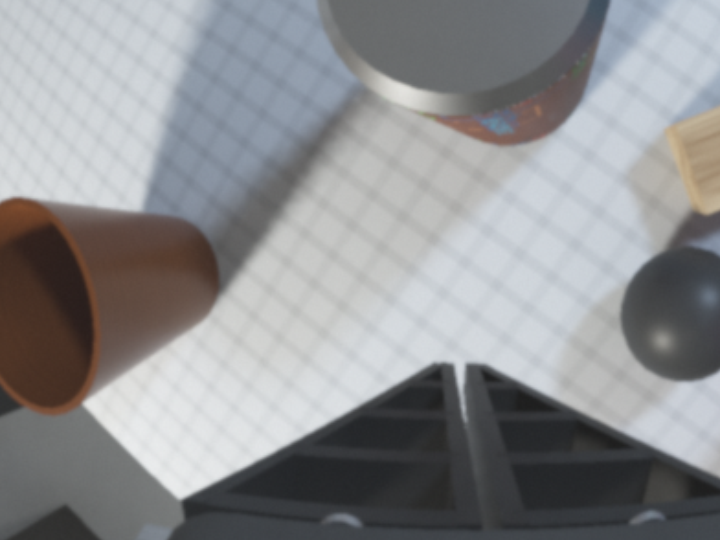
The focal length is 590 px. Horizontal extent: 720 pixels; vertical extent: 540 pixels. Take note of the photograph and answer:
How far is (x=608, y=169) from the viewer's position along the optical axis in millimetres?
215

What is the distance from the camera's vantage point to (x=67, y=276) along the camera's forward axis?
10.17 inches

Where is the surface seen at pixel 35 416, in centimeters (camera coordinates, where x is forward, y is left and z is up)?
(167.5, 103.6, -48.4)

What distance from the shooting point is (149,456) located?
1.033ft

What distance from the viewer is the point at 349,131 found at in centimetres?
24.8

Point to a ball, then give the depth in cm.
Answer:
(686, 315), 17.0 cm

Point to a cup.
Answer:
(50,298)

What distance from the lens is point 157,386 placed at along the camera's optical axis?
0.304 metres

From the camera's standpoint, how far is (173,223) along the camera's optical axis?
0.862ft

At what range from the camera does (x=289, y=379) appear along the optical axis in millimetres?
275

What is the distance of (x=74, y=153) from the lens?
302 millimetres

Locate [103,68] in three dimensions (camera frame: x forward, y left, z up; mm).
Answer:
(288, 141, 105)
